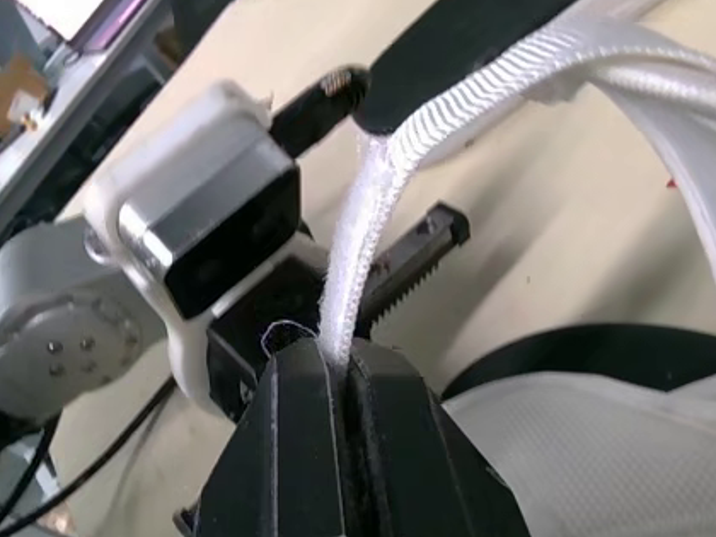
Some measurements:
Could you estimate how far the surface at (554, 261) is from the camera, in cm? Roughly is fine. About 25 centimetres.
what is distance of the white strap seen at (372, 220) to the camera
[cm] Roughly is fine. 9 centimetres, roughly.
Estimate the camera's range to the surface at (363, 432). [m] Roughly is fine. Around 0.07 metres.
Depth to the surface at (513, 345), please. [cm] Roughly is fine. About 22 centimetres from the camera.
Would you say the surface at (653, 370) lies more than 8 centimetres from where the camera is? yes
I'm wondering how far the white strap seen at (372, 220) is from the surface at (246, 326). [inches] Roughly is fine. Just about 4 inches.
